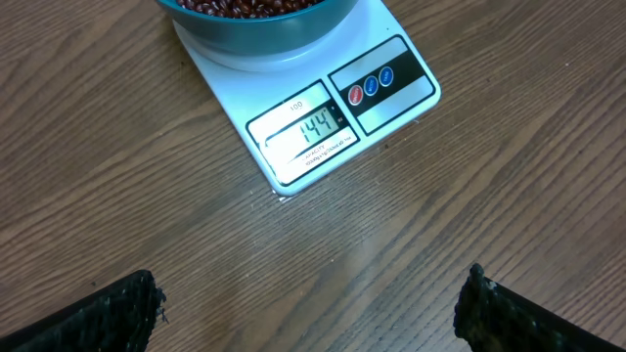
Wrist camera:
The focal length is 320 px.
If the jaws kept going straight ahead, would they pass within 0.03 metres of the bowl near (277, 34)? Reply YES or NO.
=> NO.
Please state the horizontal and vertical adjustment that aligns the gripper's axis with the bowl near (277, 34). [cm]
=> 2.0 centimetres to the left; 6.6 centimetres up.
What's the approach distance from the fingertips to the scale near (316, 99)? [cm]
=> ~16.9 centimetres.
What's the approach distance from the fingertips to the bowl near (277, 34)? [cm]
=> ~12.3 centimetres.
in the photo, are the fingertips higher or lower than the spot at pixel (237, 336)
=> Higher.
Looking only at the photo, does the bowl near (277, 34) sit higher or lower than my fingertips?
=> Higher.
